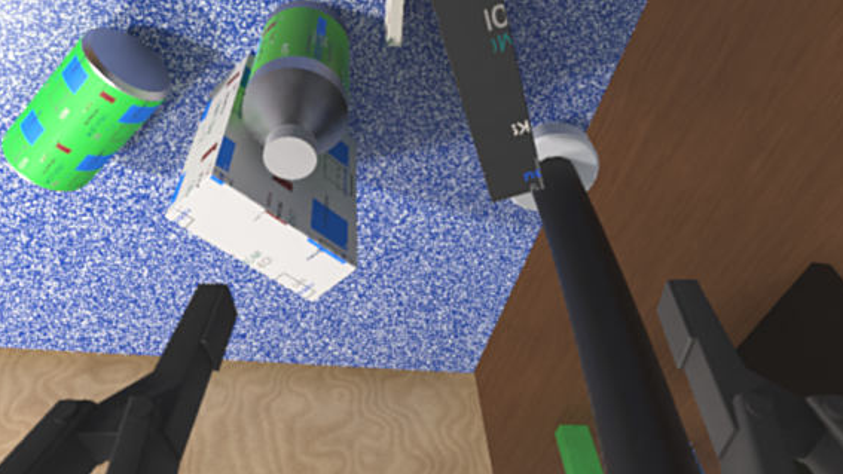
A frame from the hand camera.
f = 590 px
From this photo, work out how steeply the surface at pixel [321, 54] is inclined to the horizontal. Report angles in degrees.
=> Approximately 90°
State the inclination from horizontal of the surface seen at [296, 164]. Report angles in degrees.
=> Approximately 0°
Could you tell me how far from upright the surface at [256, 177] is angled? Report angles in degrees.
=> Approximately 0°
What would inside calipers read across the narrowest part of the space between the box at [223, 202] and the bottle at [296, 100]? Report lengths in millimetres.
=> Approximately 7 mm
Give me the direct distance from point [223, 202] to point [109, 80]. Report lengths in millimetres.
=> Approximately 130 mm
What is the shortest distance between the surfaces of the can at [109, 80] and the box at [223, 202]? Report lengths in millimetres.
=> Approximately 27 mm
